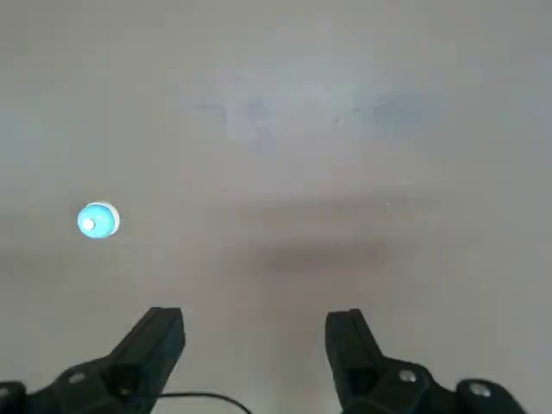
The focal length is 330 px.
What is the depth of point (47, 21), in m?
0.523
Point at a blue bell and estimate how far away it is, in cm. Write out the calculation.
Position in the image: (98, 220)
Opposite edges: (98, 202), (98, 237)
Size in pixels = 237 − 202 = 35 px
Physical size ≈ 6.0 cm
Depth = focal length × physical size ÷ size in pixels = 330 × 6.0 ÷ 35 = 56.6 cm
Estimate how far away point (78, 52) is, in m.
0.529
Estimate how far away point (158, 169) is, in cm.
55.8
